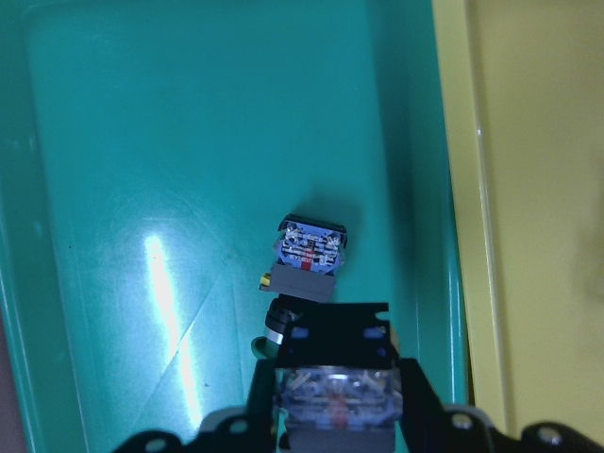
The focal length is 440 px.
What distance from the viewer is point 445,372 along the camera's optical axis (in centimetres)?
23.4

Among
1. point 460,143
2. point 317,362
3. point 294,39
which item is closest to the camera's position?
point 317,362

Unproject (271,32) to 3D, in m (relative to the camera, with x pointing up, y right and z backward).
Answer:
(0.103, -0.020, -0.235)

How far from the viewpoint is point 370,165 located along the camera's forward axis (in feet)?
0.790

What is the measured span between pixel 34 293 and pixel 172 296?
3.04 inches

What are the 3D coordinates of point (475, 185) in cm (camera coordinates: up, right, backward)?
(1.8, 8.0, -20.9)

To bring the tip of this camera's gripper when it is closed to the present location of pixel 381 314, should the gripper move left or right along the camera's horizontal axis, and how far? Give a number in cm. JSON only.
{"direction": "right", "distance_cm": 3.1}

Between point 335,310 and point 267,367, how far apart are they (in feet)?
0.101

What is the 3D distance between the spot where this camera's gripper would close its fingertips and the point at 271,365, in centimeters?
2.7

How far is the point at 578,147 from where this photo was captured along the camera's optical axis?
23.1 cm

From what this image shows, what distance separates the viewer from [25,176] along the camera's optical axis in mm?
246

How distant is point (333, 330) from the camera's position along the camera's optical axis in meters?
0.146

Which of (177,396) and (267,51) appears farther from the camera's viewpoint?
(177,396)

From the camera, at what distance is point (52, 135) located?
249 mm

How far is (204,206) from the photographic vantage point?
0.250 metres

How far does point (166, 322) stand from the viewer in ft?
0.858

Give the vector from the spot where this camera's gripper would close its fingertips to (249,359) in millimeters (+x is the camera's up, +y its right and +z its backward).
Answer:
(-21, -46, -102)

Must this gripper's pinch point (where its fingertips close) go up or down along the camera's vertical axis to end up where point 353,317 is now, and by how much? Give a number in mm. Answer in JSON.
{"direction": "up", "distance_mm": 27}

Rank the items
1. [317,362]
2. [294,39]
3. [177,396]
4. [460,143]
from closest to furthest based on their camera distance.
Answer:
[317,362]
[460,143]
[294,39]
[177,396]

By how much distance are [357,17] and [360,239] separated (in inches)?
4.70

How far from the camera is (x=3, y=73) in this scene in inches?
9.31

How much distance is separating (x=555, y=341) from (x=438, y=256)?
0.299 ft

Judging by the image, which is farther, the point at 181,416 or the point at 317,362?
the point at 181,416

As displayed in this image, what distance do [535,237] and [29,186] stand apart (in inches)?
11.22

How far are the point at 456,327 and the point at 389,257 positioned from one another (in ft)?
0.167

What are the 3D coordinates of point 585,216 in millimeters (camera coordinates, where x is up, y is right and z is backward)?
(4, 151, -236)

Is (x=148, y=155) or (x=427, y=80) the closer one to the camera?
(x=427, y=80)
